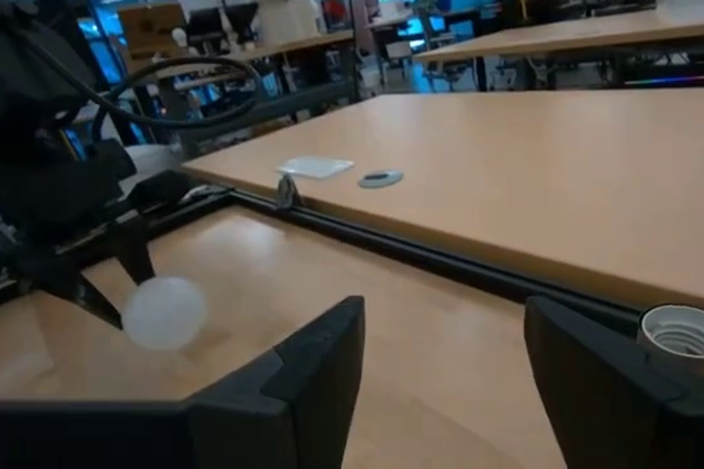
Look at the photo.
Q: From the lightbulb, is the gripper toward the right or left edge of the image?
A: right
Q: To end up at the socket, does the lightbulb have to move farther from the camera or closer to it?
A: closer
Q: The socket is the target. Which way does the lightbulb have to move in the image to reach it, right or left?
A: right
Q: Which vertical direction in the image takes the gripper toward the socket, down or up?
A: down
